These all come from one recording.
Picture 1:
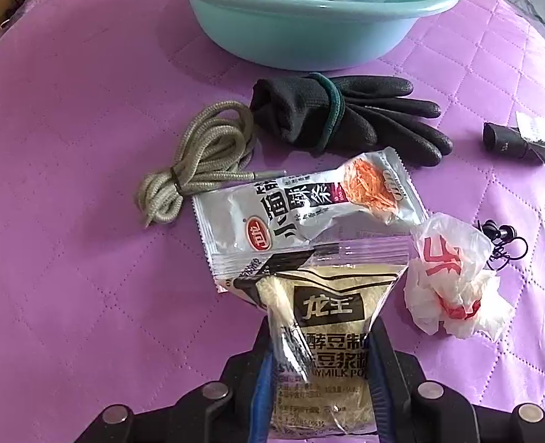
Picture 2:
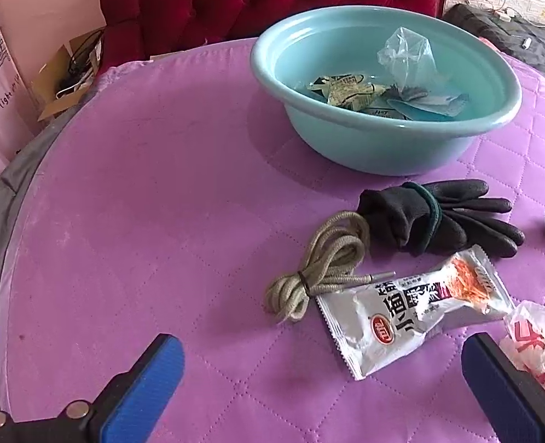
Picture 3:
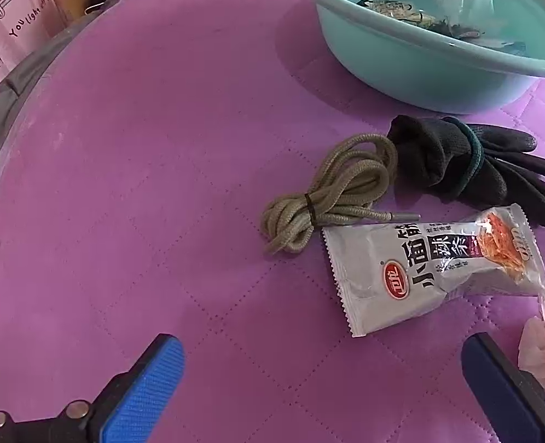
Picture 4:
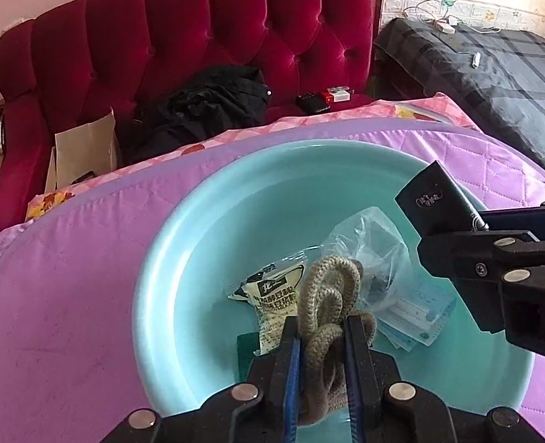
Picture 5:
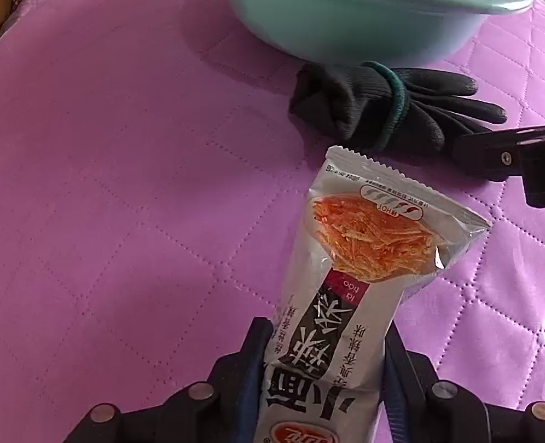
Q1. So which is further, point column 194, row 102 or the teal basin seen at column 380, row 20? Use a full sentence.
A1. Between point column 194, row 102 and the teal basin seen at column 380, row 20, the more distant from the lens is point column 194, row 102.

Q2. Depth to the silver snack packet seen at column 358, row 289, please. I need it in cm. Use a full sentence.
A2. The distance from the camera to the silver snack packet seen at column 358, row 289 is 10.4 cm.

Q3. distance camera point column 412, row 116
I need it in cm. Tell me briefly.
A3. Point column 412, row 116 is at a depth of 15.0 cm.

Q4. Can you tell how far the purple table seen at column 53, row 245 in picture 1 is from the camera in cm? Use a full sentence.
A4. The camera sees the purple table seen at column 53, row 245 in picture 1 at a depth of 21.1 cm.

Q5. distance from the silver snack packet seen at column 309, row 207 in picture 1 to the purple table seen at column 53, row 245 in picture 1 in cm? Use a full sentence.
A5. The distance separating the silver snack packet seen at column 309, row 207 in picture 1 and the purple table seen at column 53, row 245 in picture 1 is roughly 18.8 cm.

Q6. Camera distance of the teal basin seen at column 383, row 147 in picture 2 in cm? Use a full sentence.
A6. Along the camera's viewing axis, the teal basin seen at column 383, row 147 in picture 2 is 25.8 cm out.

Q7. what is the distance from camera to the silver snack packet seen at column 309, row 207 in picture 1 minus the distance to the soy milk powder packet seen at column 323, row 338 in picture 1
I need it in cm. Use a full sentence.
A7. Measured from the camera, the silver snack packet seen at column 309, row 207 in picture 1 sits behind the soy milk powder packet seen at column 323, row 338 in picture 1 by 9.4 cm.

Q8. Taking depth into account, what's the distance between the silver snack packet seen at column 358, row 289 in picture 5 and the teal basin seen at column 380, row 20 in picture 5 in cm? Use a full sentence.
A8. The distance separating the silver snack packet seen at column 358, row 289 in picture 5 and the teal basin seen at column 380, row 20 in picture 5 is roughly 10.6 cm.

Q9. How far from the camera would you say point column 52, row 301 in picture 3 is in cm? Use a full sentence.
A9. By my estimate, point column 52, row 301 in picture 3 is 20.6 cm from the camera.

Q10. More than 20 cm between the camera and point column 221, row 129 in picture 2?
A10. Yes.

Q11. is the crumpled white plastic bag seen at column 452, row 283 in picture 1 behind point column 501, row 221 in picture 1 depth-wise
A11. No.

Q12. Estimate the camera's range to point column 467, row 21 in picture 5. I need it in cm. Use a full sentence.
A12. Along the camera's viewing axis, point column 467, row 21 in picture 5 is 11.3 cm out.

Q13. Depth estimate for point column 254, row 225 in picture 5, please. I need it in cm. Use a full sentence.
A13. Point column 254, row 225 in picture 5 sits 15.5 cm from the camera.

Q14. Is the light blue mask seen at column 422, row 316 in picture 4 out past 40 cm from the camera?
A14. No.

